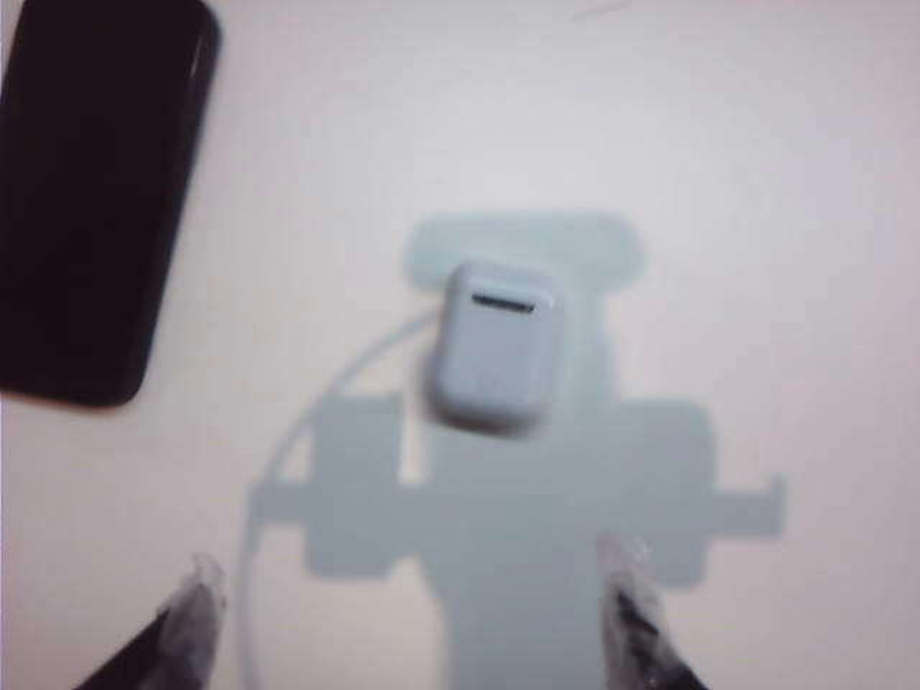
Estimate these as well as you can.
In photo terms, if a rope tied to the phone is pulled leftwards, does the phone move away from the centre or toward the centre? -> Away from the centre.
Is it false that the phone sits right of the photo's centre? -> Yes.
